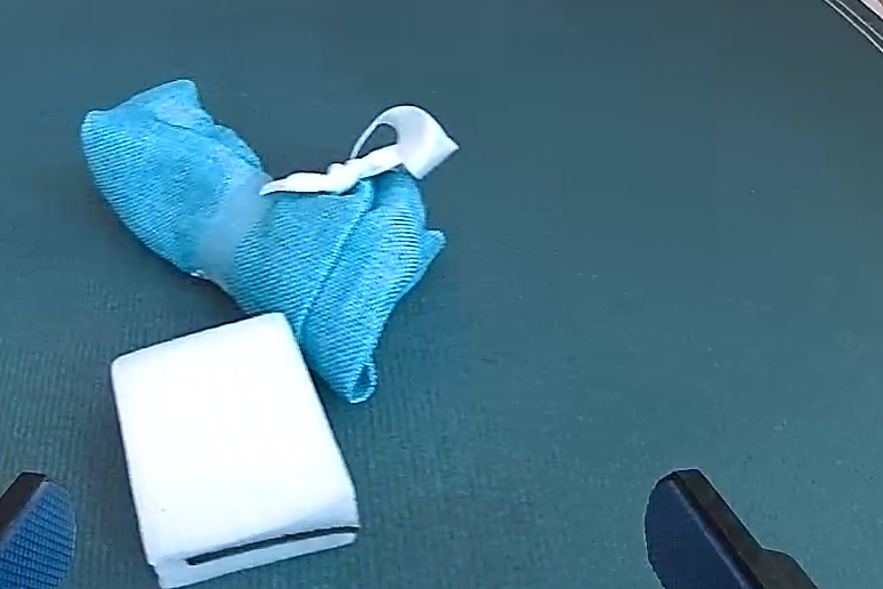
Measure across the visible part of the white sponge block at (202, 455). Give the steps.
Actual span ≈ 4.3 cm
Endpoints: (128, 474), (328, 424)
Span in pixels = √((328 − 128)² + (474 − 424)²) = 206 px
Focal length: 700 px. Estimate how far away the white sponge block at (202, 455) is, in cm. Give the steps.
Distance from the camera = focal length × actual span ÷ span in pixels = 700 × 4.3 ÷ 206 = 14.6 cm
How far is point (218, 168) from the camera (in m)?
0.184
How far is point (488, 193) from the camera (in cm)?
23.5
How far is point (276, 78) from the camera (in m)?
0.279
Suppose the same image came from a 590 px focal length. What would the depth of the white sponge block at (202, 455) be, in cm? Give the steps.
Distance from the camera = focal length × actual span ÷ span in pixels = 590 × 4.3 ÷ 206 = 12.3 cm
